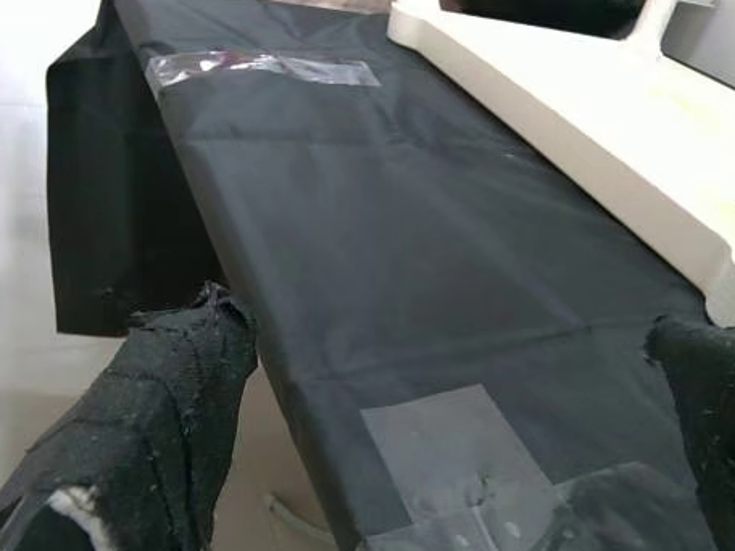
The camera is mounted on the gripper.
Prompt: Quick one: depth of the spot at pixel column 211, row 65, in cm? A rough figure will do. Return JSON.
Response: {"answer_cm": 51}

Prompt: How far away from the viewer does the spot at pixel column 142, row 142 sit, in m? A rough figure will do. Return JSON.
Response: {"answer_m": 0.74}

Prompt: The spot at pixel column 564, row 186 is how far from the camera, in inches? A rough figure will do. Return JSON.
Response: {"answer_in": 18}

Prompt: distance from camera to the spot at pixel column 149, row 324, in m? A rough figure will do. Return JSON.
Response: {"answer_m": 0.09}

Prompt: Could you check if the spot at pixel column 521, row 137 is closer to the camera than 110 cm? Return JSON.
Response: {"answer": true}

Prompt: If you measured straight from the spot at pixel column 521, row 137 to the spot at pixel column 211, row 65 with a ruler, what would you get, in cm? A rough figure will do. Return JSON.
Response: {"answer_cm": 25}

